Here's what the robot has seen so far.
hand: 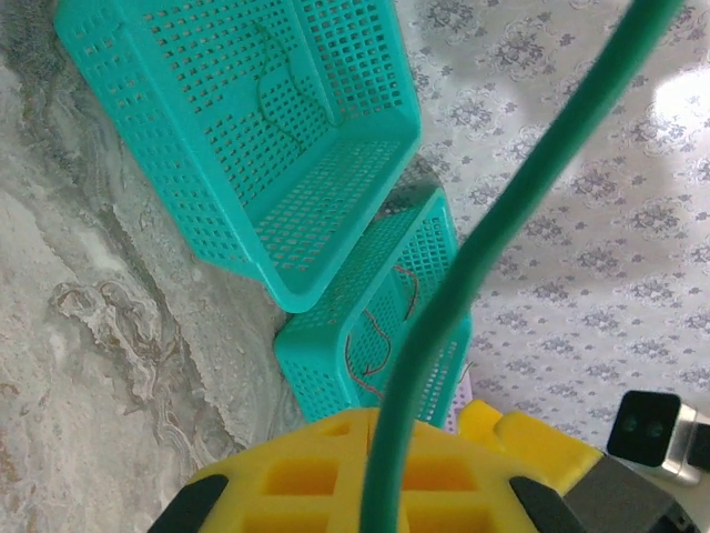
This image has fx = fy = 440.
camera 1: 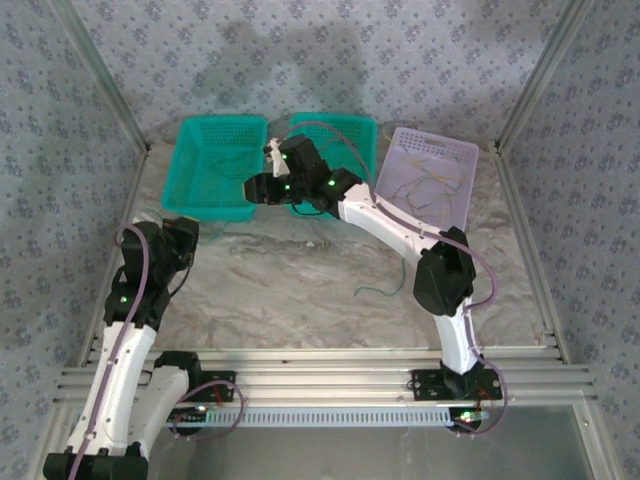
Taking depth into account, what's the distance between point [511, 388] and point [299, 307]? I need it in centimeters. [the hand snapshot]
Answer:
64.3 centimeters.
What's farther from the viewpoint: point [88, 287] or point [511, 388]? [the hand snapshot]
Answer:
Point [511, 388].
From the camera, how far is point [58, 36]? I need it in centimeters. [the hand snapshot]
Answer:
26.7 centimeters.
